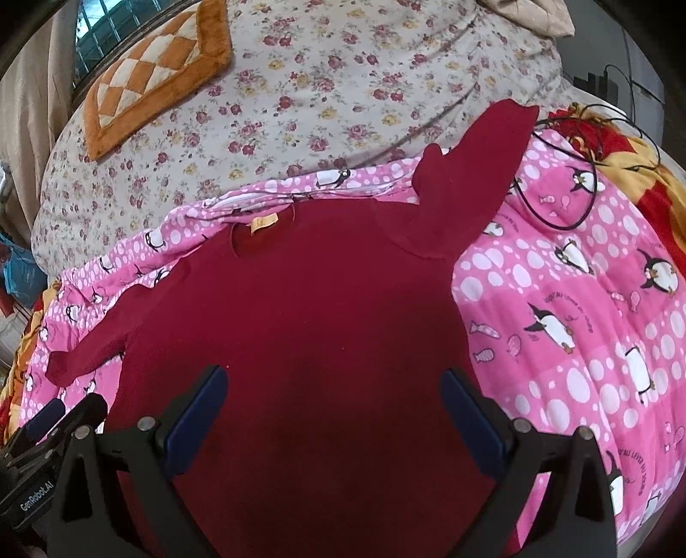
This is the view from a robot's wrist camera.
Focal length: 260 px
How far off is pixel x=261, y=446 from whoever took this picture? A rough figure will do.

15cm.

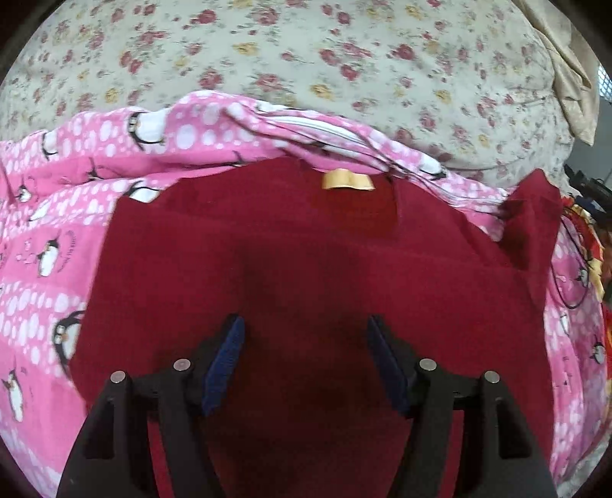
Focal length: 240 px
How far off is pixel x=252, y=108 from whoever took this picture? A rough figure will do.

19cm.

